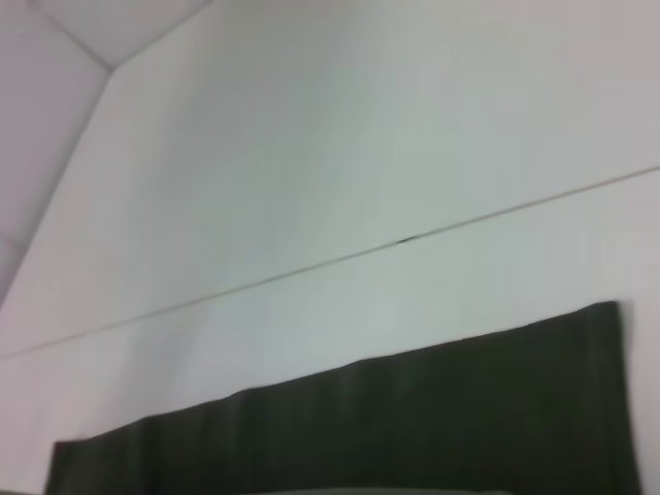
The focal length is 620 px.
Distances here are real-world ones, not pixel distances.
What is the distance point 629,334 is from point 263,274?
31.6 centimetres

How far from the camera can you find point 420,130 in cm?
52.4

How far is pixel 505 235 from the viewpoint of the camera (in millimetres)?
410

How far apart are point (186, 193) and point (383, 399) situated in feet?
1.402

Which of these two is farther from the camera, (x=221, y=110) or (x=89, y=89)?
(x=89, y=89)

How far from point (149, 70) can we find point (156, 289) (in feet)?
1.804

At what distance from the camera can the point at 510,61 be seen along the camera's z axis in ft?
1.638

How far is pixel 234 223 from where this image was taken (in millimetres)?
633

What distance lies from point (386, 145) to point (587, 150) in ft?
0.599

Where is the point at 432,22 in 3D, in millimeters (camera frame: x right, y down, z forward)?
(92, -217, 600)

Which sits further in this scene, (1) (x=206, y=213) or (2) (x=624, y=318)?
(1) (x=206, y=213)

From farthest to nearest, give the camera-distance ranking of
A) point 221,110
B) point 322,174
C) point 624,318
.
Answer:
point 221,110 > point 322,174 > point 624,318

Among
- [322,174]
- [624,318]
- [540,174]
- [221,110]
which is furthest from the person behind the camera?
[221,110]

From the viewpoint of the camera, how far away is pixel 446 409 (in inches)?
14.56

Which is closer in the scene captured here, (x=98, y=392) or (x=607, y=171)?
(x=607, y=171)

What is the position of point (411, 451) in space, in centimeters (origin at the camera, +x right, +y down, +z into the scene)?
(4.4, 11.9, 36.9)

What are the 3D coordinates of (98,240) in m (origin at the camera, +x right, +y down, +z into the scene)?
(-0.316, -0.011, 0.835)

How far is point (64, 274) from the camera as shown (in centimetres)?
84.7

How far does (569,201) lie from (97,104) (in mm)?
984

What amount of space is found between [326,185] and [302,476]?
26.1cm

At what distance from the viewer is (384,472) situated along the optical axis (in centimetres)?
37.3

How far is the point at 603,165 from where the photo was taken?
39.3cm

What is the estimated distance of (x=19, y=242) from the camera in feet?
3.293
